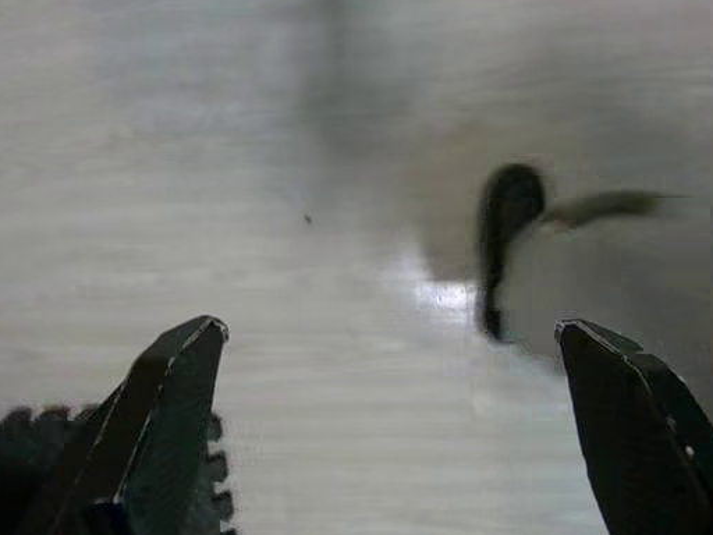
1. The surface at column 669, row 439 to the surface at column 208, row 300, how far?
22.5 in
2. i need the depth for the surface at column 405, row 339
23.8 in
3. Compared to the surface at column 669, row 439, how much farther from the lens is the surface at column 3, row 418?
24.5 in
4. Depth reading at the surface at column 210, row 277?
23.8 in
5. What is the depth value of the surface at column 417, row 277?
23.2 in
6. For this image, determine the depth of the surface at column 208, row 300.
24.1 in
